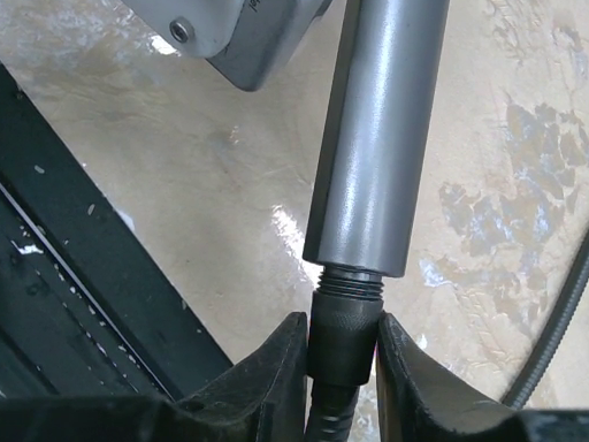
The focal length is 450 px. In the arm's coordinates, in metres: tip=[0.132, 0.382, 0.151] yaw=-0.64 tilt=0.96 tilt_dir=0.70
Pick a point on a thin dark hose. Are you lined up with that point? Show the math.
Thin dark hose: at (517, 396)
Spot straight below the gripper: (341, 322)
Offset right in the picture ≈ 0.178 m
Offset up in the picture ≈ -0.066 m
Picture right, in the arm's axes = (cos(yaw), sin(yaw)) = (cos(-0.64), sin(-0.64)) = (0.802, -0.597)
Picture up, in the arm's axes = (-sin(yaw), cos(yaw)) = (0.597, 0.802)
Move = offset right × picture right + offset up × picture up = 0.178 × (0.802, -0.597) + (-0.066) × (0.597, 0.802) = (0.103, -0.159) m
Target = tip + move = (0.132, 0.382) + (0.103, -0.159) = (0.235, 0.223) m
Length of the move = √(0.103² + (-0.159)²) = 0.189 m
Lined up (within 0.02 m)? 0.189 ≥ 0.02, so no
